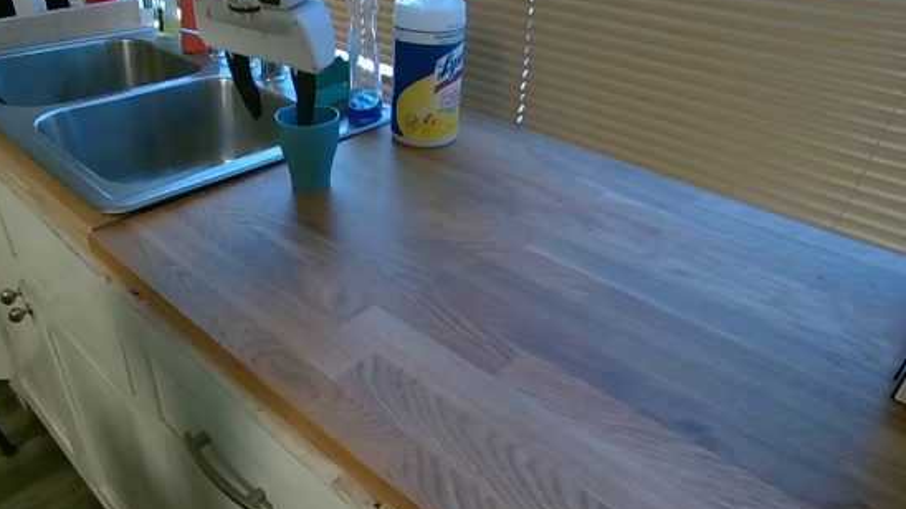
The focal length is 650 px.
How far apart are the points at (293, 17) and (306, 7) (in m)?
0.020
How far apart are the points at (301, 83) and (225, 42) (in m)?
0.116
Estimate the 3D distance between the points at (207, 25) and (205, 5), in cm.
2.7
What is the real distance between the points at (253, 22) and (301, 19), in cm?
8.7
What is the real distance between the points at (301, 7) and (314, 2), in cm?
1.9
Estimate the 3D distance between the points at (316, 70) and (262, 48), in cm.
8.2
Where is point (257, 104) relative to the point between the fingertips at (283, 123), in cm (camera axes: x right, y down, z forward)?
-3.6, -2.5, 0.7
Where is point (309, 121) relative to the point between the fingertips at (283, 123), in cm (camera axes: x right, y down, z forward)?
3.8, 0.4, -3.4
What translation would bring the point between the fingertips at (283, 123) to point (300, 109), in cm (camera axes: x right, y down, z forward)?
2.8, -0.6, -5.5
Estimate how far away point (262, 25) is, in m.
0.744
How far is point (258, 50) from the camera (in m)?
0.768
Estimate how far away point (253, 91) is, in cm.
84.7
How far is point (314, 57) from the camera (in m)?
0.715
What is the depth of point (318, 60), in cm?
71.8
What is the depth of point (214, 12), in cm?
78.1
